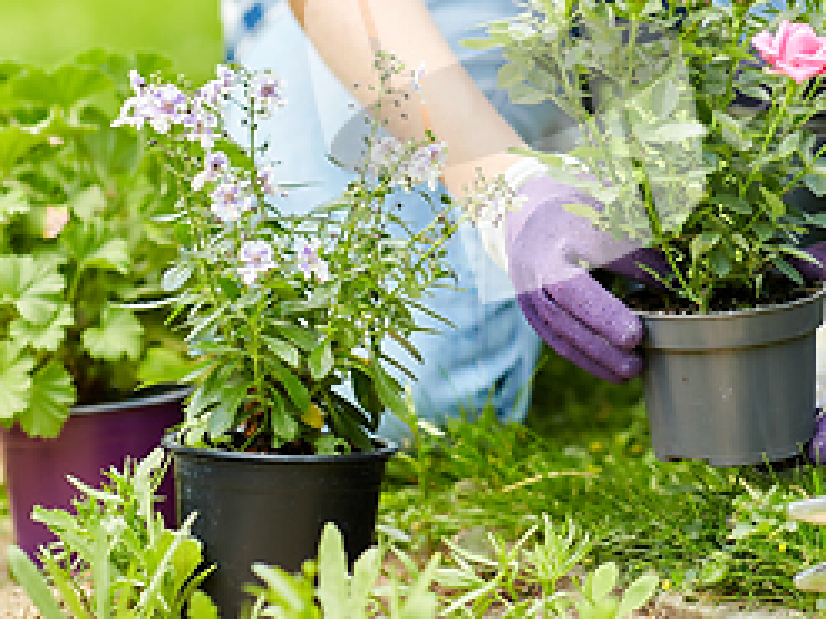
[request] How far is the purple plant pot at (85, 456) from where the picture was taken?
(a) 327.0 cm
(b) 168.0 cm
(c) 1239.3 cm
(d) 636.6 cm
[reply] b
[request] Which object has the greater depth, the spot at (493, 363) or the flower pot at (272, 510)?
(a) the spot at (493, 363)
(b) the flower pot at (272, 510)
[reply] a
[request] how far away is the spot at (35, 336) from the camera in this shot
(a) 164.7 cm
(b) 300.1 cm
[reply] a
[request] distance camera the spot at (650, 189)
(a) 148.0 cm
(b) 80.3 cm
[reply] a
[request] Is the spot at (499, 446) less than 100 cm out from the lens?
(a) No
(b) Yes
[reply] a
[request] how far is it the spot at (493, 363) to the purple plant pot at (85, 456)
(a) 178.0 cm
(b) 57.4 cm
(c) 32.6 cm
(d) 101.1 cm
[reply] c
